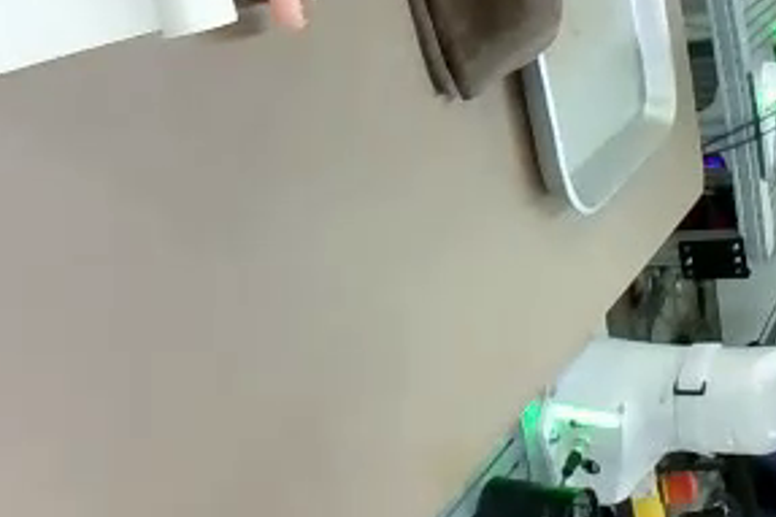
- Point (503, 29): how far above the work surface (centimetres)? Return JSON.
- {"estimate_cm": 2.4}
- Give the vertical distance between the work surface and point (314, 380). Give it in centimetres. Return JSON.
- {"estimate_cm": 0.0}
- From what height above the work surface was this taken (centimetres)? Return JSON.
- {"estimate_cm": 31.6}
